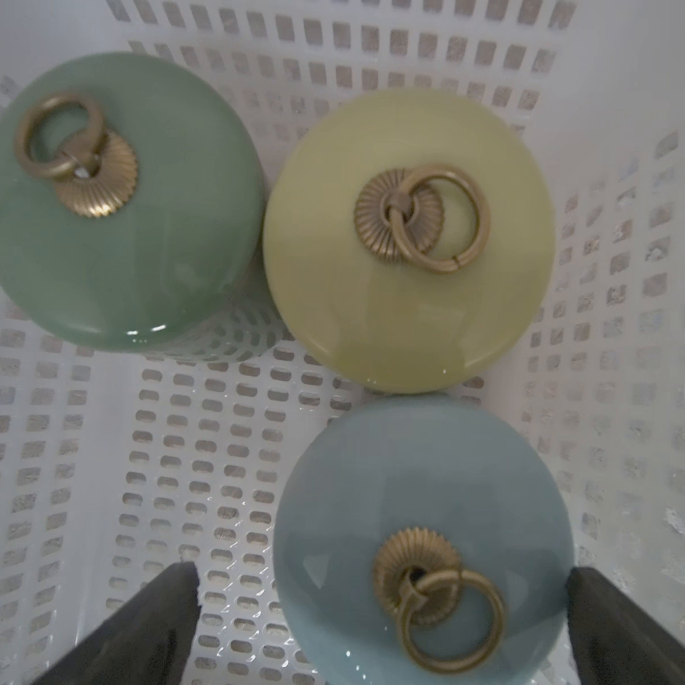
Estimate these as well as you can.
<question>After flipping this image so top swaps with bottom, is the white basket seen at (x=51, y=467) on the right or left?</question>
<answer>Left</answer>
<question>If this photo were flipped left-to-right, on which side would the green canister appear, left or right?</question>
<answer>Right</answer>
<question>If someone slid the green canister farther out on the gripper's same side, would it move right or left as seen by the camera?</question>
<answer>Left</answer>
